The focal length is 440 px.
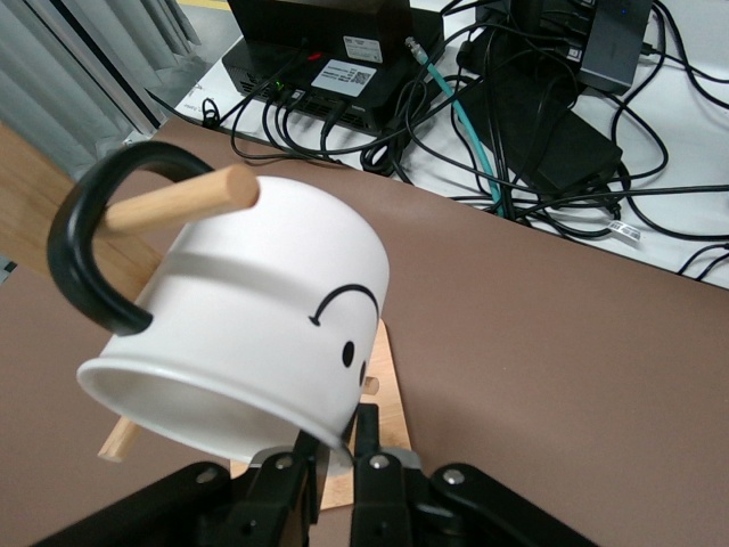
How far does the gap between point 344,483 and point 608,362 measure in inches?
9.78

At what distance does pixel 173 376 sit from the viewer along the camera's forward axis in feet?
0.381

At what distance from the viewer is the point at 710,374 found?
0.361m

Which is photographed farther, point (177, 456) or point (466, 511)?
point (177, 456)

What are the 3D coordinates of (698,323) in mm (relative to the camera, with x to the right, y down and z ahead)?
(288, 39, 381)

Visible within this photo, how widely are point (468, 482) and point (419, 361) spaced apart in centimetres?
30.6

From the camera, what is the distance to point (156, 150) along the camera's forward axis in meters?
0.135

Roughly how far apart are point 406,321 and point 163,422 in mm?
284

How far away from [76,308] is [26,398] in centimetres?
47.1

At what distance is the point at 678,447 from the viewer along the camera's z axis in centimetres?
34.1

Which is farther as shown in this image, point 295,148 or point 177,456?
point 295,148

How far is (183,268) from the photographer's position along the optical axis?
139mm

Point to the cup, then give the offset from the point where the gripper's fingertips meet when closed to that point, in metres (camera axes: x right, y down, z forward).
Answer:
(255,308), offset (-0.023, -0.053, -0.034)

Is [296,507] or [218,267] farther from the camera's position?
[218,267]

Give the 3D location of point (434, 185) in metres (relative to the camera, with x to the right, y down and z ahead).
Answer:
(0.078, -0.109, 0.516)

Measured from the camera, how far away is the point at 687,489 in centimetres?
32.8

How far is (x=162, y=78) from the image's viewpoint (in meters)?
2.059

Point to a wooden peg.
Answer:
[182, 203]

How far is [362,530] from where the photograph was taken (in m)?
0.085
